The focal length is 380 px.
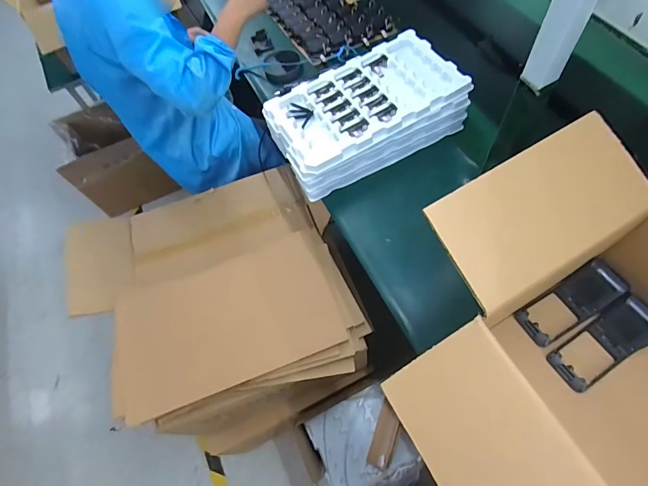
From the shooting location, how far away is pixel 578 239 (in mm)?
496

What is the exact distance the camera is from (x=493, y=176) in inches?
19.23

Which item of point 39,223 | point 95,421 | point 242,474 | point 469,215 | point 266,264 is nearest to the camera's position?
point 469,215

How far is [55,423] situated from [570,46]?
194.1 centimetres

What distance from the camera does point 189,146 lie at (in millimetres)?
1218

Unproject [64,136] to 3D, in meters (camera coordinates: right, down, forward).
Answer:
(-1.057, -0.439, 1.617)

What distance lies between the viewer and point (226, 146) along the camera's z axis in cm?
127.2

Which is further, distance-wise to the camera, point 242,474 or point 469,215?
point 242,474

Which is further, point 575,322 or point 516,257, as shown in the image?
point 575,322

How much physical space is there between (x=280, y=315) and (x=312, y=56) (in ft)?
2.431

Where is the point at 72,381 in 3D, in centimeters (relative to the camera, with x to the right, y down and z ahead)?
(-98.4, 54.5, 154.7)

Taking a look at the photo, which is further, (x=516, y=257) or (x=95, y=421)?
(x=95, y=421)

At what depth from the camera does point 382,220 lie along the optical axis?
2.830 feet

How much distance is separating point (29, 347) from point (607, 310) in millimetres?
1942

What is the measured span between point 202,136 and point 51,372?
114.3cm

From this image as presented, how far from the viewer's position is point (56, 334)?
5.198ft

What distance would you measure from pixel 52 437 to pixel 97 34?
4.673 ft

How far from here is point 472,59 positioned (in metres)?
1.171

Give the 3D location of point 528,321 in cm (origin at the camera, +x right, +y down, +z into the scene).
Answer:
(36.1, 13.8, 63.7)

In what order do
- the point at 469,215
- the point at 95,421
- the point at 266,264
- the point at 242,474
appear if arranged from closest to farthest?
the point at 469,215, the point at 266,264, the point at 242,474, the point at 95,421

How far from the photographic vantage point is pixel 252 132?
127.8 centimetres

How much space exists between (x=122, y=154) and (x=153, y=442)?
1.115 m

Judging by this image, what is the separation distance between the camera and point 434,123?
34.18 inches
